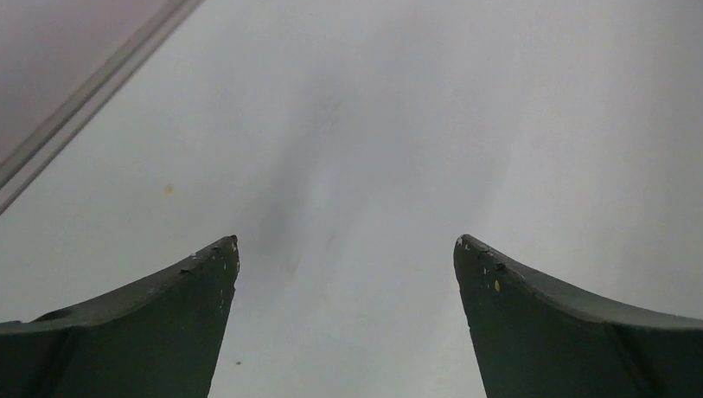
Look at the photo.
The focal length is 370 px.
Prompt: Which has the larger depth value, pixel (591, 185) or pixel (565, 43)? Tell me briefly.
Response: Of pixel (591, 185) and pixel (565, 43), the more distant from the viewpoint is pixel (565, 43).

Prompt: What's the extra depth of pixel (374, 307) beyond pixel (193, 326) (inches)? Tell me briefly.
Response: The depth gap between pixel (193, 326) and the farther pixel (374, 307) is 4.8 inches.

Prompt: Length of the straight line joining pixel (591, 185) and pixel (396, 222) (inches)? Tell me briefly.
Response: A string stretched from pixel (591, 185) to pixel (396, 222) would measure 6.3 inches.

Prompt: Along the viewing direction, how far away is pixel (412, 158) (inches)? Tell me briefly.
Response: Looking through the camera, pixel (412, 158) is about 10.7 inches away.

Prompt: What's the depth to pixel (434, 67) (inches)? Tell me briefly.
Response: Seen from the camera, pixel (434, 67) lies at a depth of 12.2 inches.

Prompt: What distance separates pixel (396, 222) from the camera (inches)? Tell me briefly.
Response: Relative to the camera, pixel (396, 222) sits at a depth of 9.9 inches.

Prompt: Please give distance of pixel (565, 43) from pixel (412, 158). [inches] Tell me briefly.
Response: The direct distance between pixel (565, 43) and pixel (412, 158) works out to 8.0 inches.

